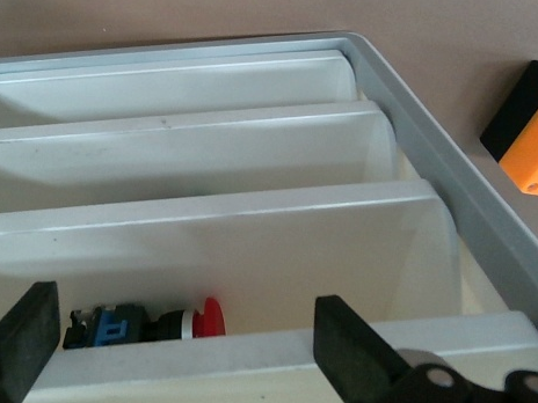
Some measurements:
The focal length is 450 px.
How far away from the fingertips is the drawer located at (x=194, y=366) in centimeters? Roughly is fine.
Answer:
2 cm.
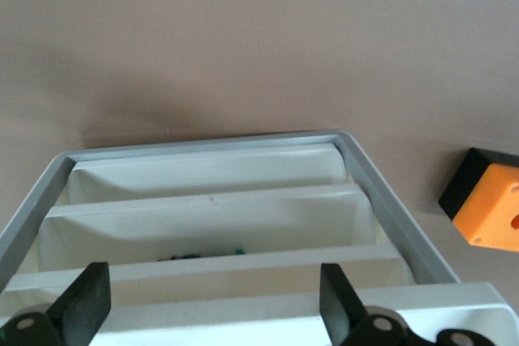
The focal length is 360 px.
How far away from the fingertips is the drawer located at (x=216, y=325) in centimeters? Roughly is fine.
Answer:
2 cm.
